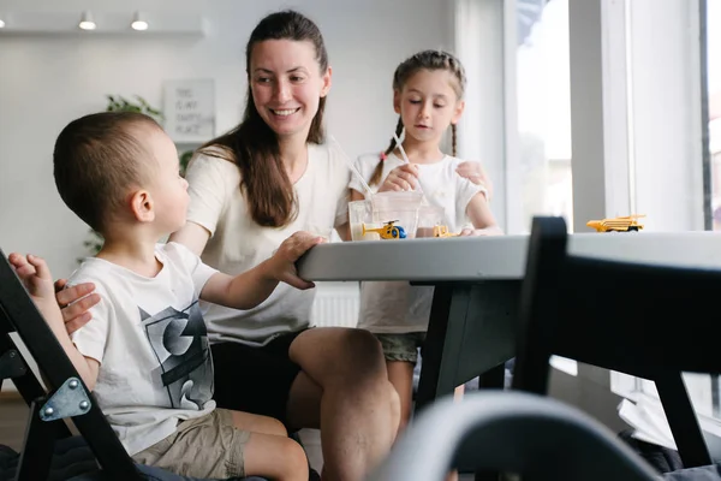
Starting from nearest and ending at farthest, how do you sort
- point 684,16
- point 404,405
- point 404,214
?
point 404,214 → point 404,405 → point 684,16

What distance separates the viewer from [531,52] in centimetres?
360

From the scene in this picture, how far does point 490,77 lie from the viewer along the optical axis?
4.41 meters

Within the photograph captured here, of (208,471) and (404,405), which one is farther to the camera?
(404,405)

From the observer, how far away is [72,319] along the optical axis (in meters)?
1.02

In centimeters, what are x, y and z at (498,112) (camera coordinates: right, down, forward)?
(80, -75, 440)

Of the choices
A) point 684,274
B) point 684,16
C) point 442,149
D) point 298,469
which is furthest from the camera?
point 442,149

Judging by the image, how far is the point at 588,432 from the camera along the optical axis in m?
0.28

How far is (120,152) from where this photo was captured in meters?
1.20

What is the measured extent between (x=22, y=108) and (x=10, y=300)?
4.80 m

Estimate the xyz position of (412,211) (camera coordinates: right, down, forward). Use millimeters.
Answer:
(93, -52, 1337)

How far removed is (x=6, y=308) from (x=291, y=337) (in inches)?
27.5

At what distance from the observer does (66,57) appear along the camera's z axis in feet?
17.0

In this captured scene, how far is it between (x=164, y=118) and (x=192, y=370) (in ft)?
13.7

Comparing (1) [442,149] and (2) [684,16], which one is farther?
(1) [442,149]

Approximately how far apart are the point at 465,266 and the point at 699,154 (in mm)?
1543

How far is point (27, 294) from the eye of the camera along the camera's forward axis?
0.89 metres

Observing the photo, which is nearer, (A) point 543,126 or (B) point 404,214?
(B) point 404,214

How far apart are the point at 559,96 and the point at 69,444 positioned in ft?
7.72

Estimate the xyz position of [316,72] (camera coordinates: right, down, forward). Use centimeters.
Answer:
(-10, -38, 173)

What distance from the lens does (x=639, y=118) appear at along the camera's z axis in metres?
2.29

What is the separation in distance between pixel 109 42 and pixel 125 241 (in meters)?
4.41

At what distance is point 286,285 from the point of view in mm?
1576
